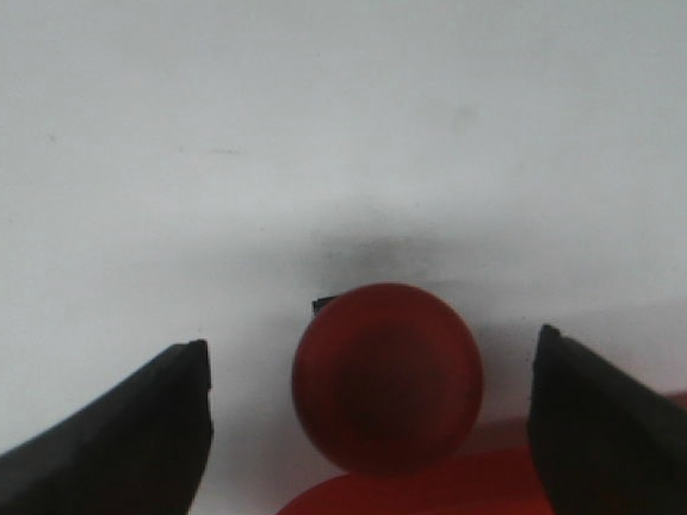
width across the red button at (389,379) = 3.9 cm
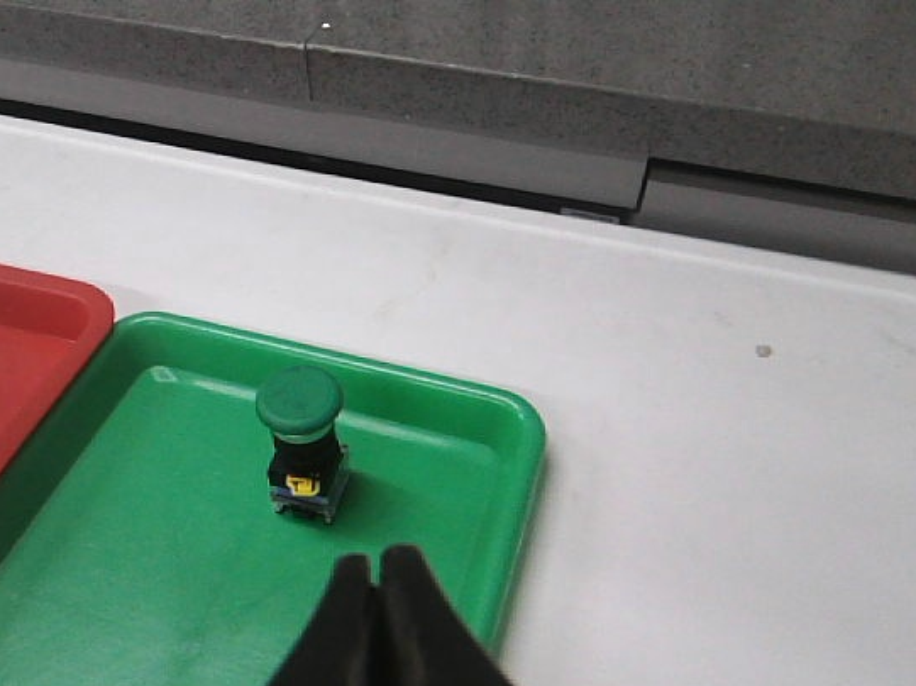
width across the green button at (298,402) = 3.7 cm
